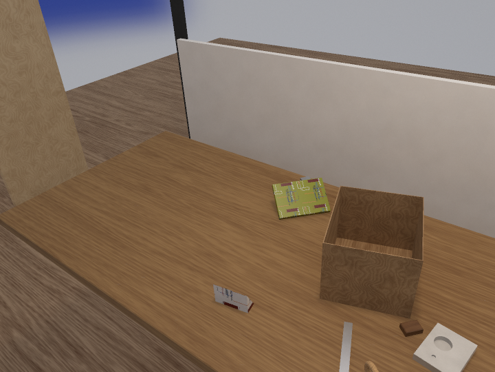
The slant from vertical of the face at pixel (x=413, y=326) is 89°.
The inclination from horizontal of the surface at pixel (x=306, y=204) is 34°.
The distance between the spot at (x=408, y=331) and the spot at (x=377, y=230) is 25.4cm.
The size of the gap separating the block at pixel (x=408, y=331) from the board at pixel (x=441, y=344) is 1.2cm.
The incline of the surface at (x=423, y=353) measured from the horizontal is 0°.
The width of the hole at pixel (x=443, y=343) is 3.0cm.
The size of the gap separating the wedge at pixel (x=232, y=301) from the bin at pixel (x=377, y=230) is 13.3cm.
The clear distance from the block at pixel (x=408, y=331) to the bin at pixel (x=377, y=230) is 1.3cm.
